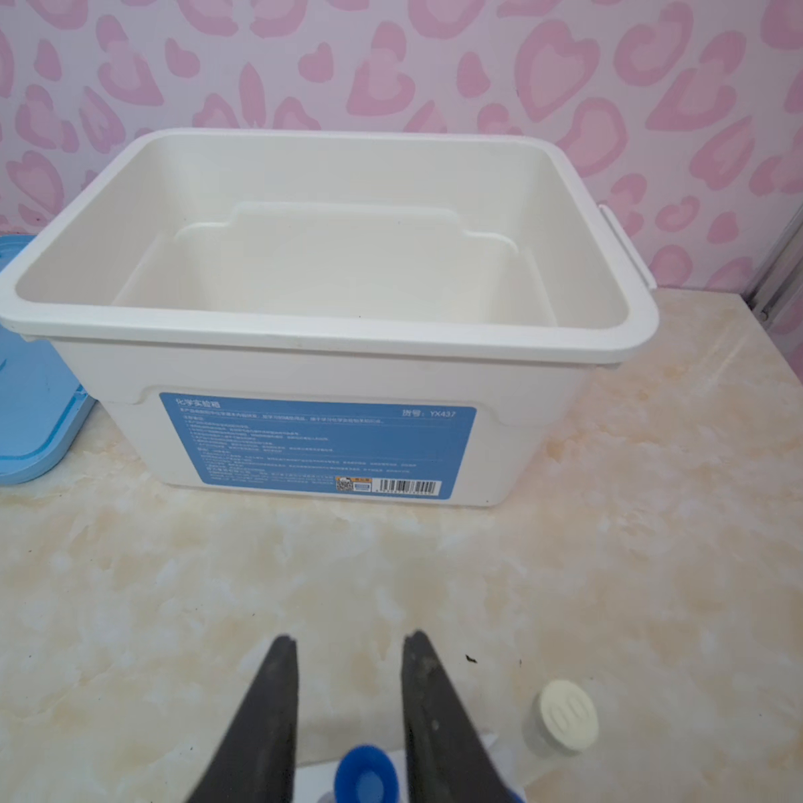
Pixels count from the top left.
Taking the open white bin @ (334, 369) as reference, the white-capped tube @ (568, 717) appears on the right side in the photo.
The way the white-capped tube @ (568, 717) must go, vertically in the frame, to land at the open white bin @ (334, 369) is up.
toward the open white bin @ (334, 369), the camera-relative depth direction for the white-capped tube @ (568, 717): farther
